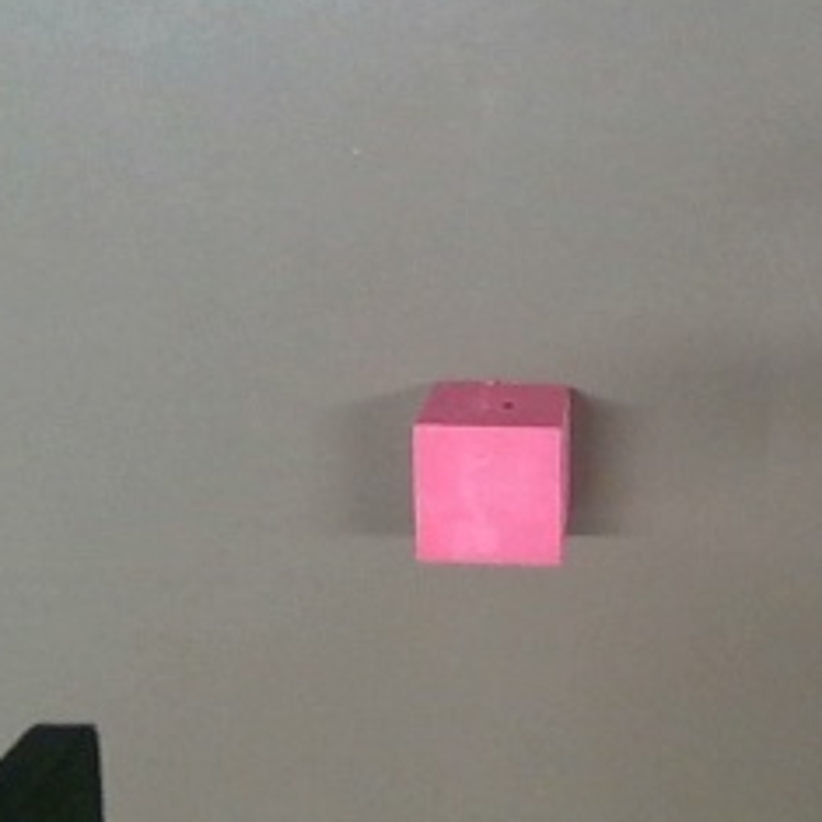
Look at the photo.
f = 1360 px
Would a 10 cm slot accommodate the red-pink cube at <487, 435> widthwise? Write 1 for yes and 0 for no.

1

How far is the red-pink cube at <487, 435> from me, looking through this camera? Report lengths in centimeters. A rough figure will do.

The depth is 54 cm.

